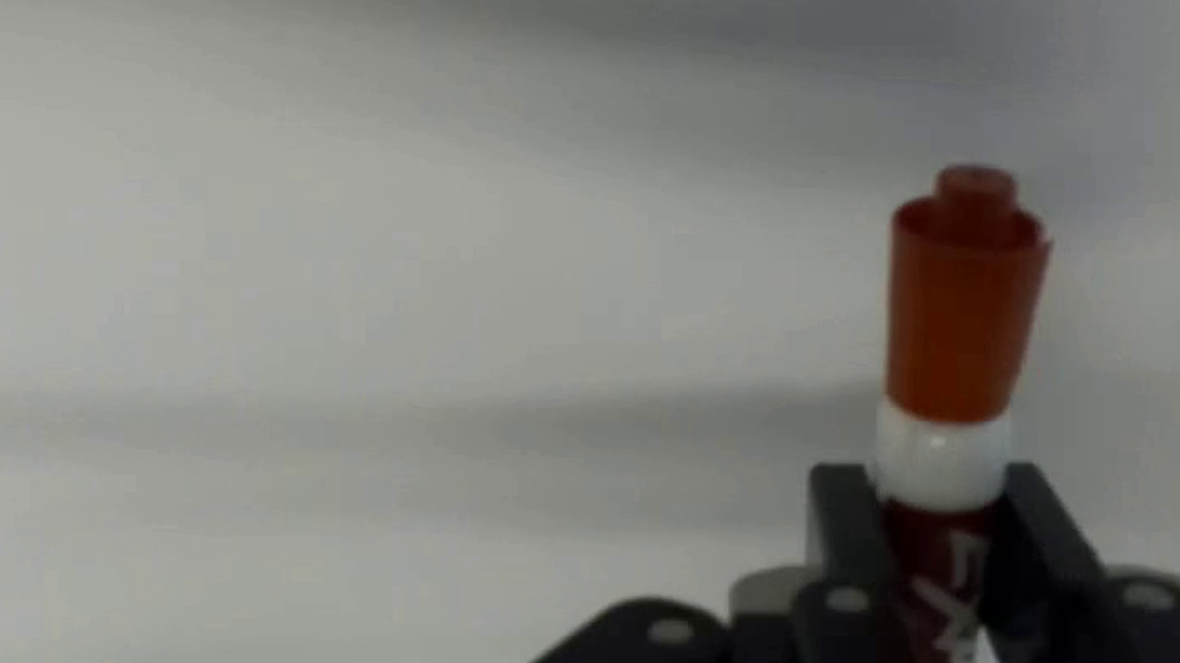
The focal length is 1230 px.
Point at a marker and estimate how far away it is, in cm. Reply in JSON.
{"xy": [967, 242], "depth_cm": 14.2}
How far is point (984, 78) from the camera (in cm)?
18.0
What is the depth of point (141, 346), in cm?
17.7
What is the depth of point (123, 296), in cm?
17.2
